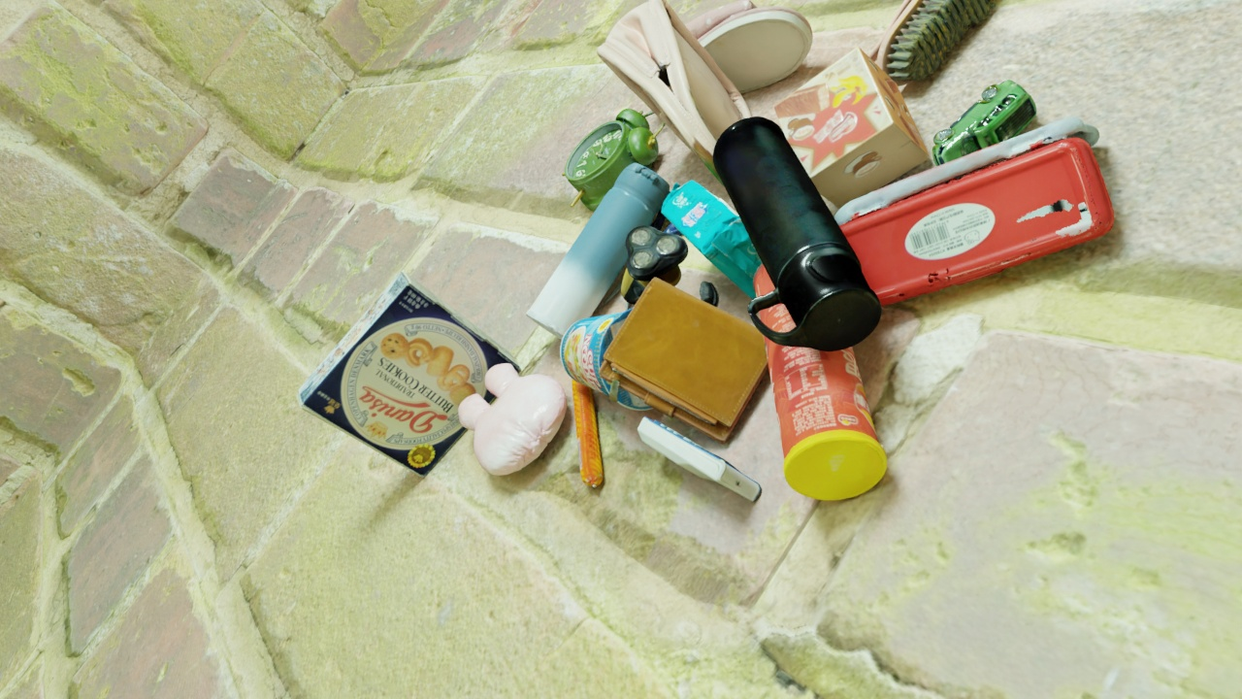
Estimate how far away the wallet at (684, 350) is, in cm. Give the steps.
Edge pixels: (619, 328), (754, 394)
Real size across the view ≈ 13.2 cm
Size in the image = √((754 - 619)² + (394 - 328)²) = 150 px
Focal length ≈ 890 px
Depth = focal length · real size / size in the image = 890 · 13.2 / 150 = 78.3 cm
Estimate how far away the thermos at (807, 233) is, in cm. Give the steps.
Edge pixels: (728, 127), (842, 349)
Real size across the view ≈ 20.2 cm
Size in the image = √((842 - 728)² + (349 - 127)²) = 250 px
Depth = focal length · real size / size in the image = 890 · 20.2 / 250 = 71.9 cm
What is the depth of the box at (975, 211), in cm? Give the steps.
Edge pixels: (859, 261), (1101, 171)
Real size across the view ≈ 20.3 cm
Size in the image = √((1101 - 859)² + (261 - 171)²) = 258 px
Depth = focal length · real size / size in the image = 890 · 20.3 / 258 = 70.0 cm
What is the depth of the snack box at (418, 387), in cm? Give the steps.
Edge pixels: (450, 311), (354, 437)
Real size across the view ≈ 18.1 cm
Size in the image = √((450 - 354)² + (437 - 311)²) = 158 px
Depth = focal length · real size / size in the image = 890 · 18.1 / 158 = 102.0 cm
